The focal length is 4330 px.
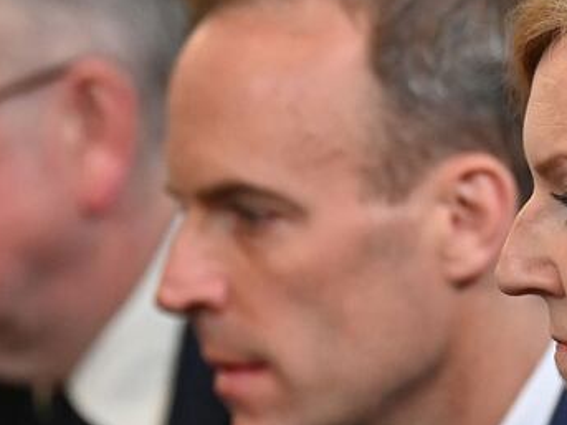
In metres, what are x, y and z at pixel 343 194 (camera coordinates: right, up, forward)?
(0.05, 0.02, 3.82)

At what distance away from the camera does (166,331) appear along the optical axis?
5046 mm

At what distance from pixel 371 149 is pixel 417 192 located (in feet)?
0.18

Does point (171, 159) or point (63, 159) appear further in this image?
point (63, 159)

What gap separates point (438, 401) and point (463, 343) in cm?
6

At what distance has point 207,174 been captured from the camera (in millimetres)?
3894

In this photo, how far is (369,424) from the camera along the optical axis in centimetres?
384

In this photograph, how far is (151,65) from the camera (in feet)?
17.0

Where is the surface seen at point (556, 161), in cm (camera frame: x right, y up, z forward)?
(17, 3, 276)

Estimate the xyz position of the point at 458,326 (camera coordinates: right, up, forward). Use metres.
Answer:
(0.16, -0.10, 3.83)

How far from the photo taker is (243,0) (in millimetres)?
4012

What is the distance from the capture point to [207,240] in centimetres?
393

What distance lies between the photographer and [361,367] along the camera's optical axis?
3809 millimetres

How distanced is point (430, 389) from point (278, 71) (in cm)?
31

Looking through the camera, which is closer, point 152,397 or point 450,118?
point 450,118

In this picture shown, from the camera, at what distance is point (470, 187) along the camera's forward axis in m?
3.83

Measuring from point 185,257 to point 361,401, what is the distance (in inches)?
9.1

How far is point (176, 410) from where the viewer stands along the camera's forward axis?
15.4 ft

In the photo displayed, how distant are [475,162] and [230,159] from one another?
0.72ft

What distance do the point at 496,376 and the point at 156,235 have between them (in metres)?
1.37

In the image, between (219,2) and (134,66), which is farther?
(134,66)
